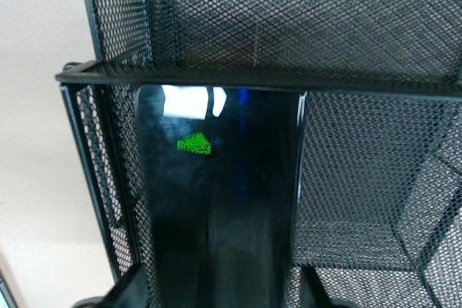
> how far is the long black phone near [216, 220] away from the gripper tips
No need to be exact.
roughly 0.04 m
